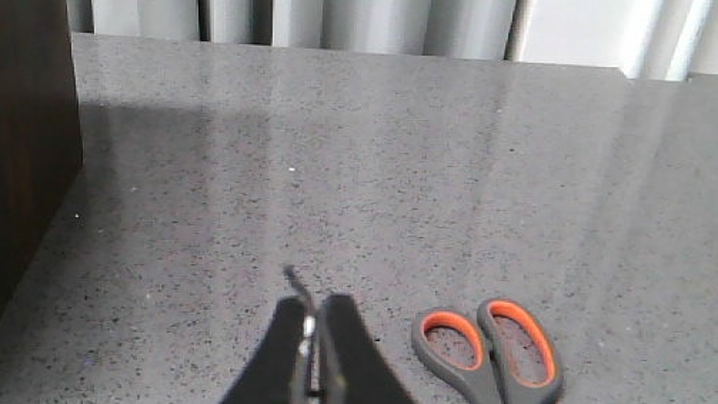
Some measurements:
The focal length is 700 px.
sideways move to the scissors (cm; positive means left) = -9.6
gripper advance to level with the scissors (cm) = 18.7
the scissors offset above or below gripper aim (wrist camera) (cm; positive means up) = -16.9
